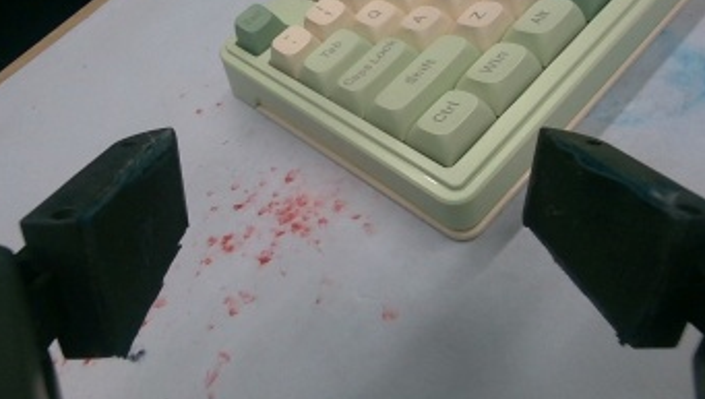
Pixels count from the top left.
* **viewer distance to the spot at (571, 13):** 14.2 centimetres
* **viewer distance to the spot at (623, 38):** 14.4 centimetres
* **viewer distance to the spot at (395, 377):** 12.7 centimetres
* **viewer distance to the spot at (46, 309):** 6.6 centimetres
